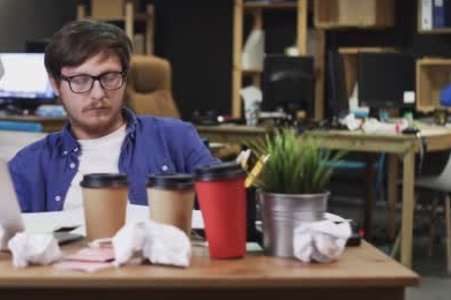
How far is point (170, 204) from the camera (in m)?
1.951
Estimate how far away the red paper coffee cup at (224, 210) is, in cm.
186.6
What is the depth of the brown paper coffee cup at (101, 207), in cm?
200.0
